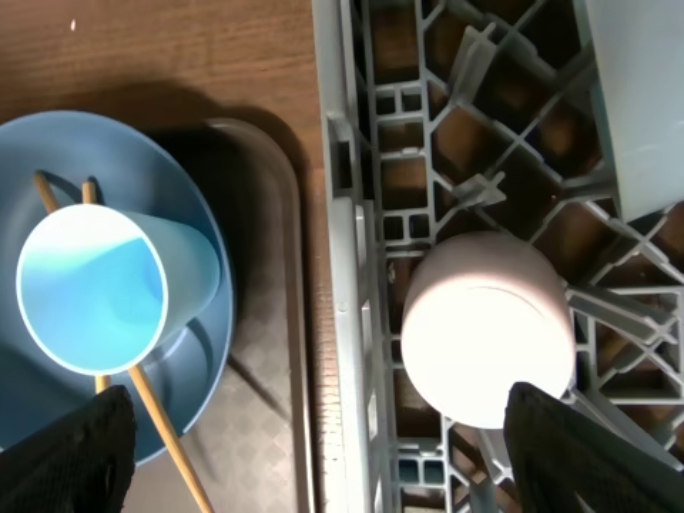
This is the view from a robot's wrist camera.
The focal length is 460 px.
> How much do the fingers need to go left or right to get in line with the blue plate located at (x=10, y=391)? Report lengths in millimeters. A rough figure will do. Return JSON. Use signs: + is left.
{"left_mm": 189}
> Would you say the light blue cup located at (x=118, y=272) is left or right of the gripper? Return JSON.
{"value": "left"}
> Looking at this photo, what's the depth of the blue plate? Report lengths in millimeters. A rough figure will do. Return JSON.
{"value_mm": 288}
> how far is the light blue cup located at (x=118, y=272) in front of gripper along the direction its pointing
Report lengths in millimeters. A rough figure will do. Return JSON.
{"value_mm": 174}
